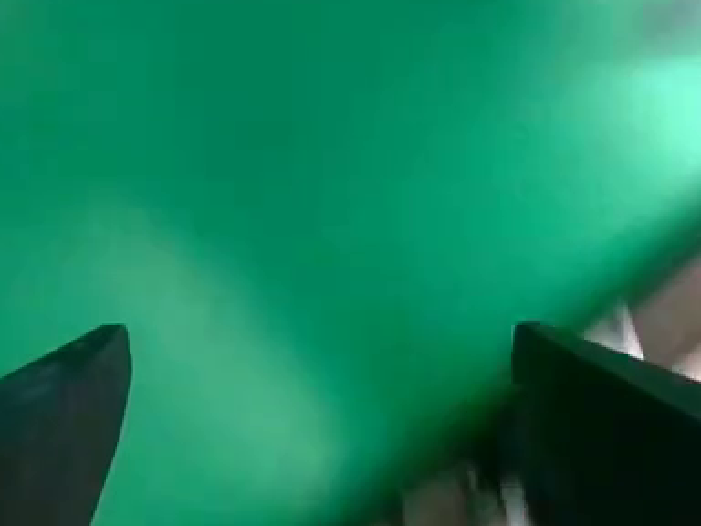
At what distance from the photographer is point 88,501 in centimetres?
8.5

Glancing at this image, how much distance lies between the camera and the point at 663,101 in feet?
1.068

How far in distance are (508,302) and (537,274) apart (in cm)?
2.1

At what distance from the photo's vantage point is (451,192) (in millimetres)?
278

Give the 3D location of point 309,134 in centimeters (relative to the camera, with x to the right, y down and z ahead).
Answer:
(-1.7, -5.2, 23.8)

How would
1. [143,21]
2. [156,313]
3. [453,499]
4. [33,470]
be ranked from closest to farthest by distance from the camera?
[33,470] → [143,21] → [156,313] → [453,499]

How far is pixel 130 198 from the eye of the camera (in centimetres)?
21.1

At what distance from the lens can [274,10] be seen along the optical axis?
21.7 centimetres

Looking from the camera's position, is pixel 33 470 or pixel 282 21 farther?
pixel 282 21

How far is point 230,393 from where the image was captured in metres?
0.252

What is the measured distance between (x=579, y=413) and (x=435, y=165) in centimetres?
18.9

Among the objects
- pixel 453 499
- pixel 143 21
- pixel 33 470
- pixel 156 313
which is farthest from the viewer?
pixel 453 499

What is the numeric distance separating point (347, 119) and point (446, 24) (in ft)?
0.195

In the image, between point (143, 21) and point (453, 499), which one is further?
point (453, 499)

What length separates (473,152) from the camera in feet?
0.912

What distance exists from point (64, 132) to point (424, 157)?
5.89 inches

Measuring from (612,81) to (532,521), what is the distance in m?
0.210

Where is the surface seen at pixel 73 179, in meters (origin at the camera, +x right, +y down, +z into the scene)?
(-0.099, -0.030, 0.200)

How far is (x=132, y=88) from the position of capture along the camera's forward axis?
0.660ft

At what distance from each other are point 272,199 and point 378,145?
52 mm

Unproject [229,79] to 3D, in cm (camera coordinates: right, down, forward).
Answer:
(-4.6, -6.9, 21.6)

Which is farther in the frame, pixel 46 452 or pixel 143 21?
pixel 143 21

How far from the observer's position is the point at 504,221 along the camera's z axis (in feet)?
0.976
